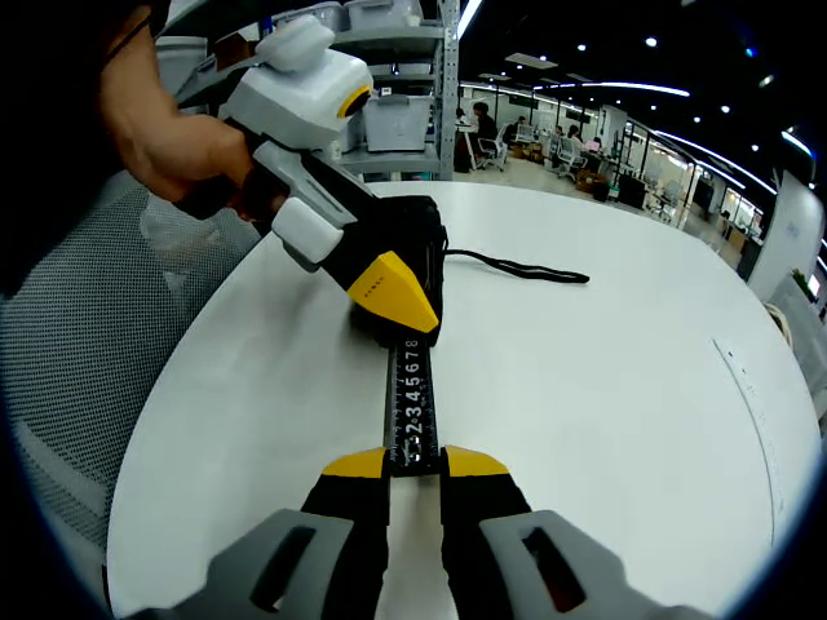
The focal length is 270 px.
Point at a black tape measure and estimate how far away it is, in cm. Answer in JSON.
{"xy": [411, 442], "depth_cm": 11.7}
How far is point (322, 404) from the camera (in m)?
0.148
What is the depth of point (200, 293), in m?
0.245
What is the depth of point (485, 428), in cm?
13.9
